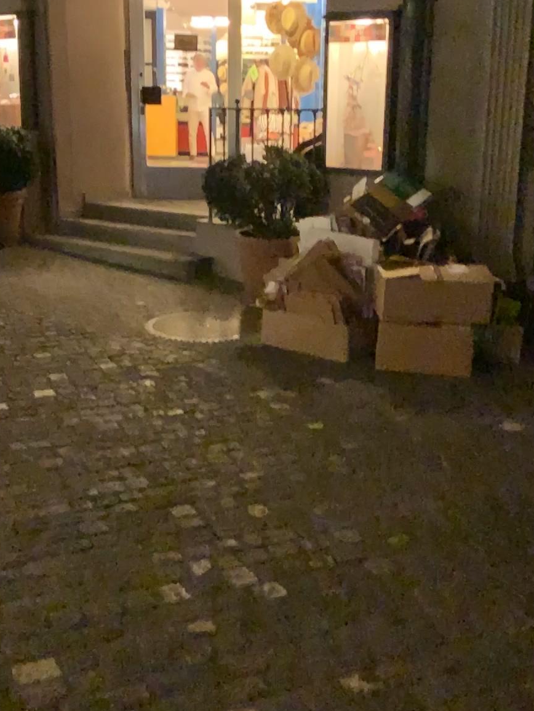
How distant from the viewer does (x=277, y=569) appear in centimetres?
304

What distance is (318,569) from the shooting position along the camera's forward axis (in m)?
3.05

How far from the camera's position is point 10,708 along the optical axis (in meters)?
2.30

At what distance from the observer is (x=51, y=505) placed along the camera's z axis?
341 cm

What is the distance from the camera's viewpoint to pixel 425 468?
3941 millimetres

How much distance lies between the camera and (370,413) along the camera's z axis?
15.1 ft

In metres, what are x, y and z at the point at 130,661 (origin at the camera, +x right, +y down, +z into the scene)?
(-0.35, 0.78, 2.52)

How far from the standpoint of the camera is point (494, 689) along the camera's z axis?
97.1 inches

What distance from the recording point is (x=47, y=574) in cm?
294

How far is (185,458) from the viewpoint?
153 inches

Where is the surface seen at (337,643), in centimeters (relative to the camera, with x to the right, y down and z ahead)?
(19, 77, 263)

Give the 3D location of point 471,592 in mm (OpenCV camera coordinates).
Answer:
(618, 718, 2964)
